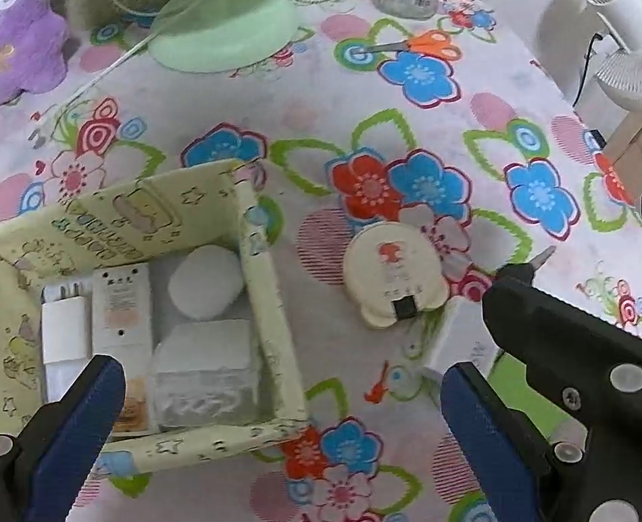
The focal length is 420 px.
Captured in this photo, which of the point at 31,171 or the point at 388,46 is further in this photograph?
the point at 388,46

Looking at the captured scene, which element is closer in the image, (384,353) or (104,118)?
(384,353)

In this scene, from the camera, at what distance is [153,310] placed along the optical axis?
0.27 meters

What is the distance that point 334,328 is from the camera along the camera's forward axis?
0.963 feet

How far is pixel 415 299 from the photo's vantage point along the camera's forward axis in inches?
11.60

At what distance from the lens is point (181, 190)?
231mm

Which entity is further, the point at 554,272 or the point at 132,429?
the point at 554,272

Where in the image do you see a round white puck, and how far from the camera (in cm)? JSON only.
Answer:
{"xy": [207, 282], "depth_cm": 27.4}

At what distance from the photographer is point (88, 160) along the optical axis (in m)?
0.34

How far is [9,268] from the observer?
23.4 centimetres

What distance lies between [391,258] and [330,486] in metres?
0.17

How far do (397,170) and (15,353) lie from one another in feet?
1.09

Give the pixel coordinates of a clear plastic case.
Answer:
[205,375]

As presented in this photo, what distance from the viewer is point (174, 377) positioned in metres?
0.19

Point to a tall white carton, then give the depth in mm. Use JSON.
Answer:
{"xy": [122, 314], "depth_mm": 259}

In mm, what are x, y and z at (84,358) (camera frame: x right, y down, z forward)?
(-158, 68, 244)

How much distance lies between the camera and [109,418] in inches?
3.84

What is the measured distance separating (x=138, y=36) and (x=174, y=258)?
31.9cm

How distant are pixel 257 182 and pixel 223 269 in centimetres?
9.2

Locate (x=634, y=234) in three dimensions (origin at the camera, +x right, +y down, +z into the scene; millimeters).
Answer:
(323, -23, 335)
